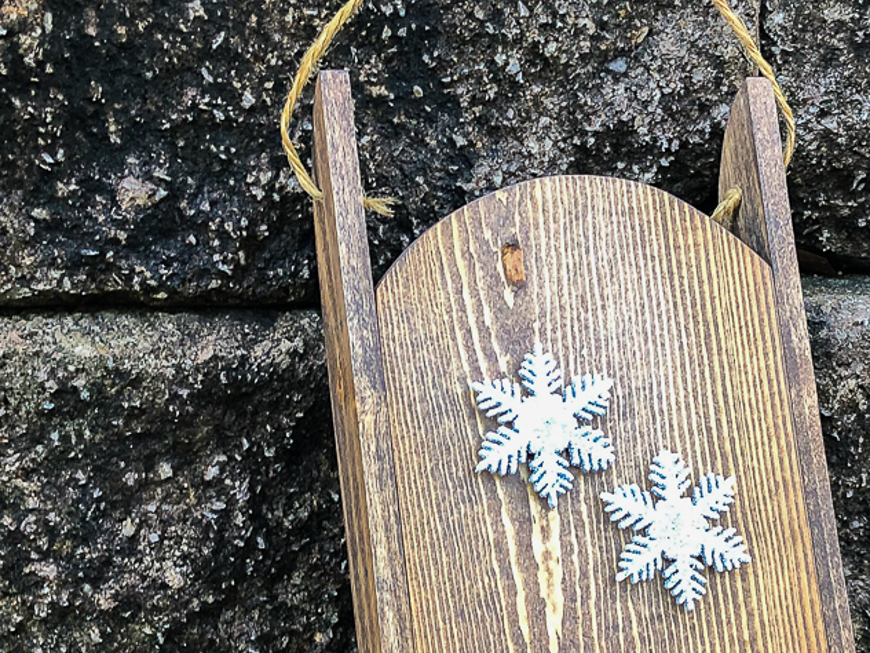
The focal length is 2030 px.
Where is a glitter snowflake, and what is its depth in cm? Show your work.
Pixel: (544, 425)
Endpoints: (507, 379), (584, 470)
Size in the image = sqrt((584 - 507)^2 + (470 - 379)^2) = 119 px
Physical size ≈ 4.3 cm
Distance = focal length * physical size / size in the image = 2030 * 4.3 / 119 = 73.4 cm
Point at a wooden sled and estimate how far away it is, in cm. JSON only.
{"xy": [538, 584], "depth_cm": 71.9}
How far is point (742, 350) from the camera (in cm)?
75.6
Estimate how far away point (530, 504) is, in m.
0.723
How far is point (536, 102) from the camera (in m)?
0.829
